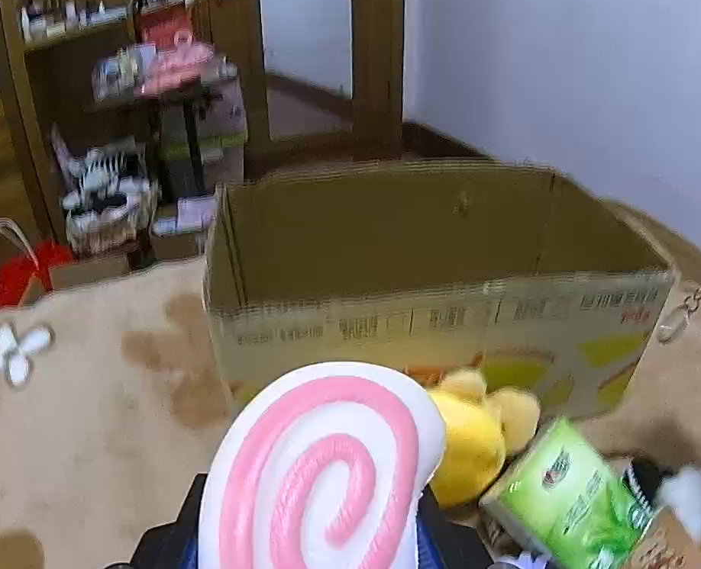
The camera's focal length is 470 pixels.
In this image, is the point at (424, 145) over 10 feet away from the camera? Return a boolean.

False

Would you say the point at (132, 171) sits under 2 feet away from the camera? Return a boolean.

False

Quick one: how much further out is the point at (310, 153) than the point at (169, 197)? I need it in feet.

2.0

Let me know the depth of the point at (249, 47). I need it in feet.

5.7

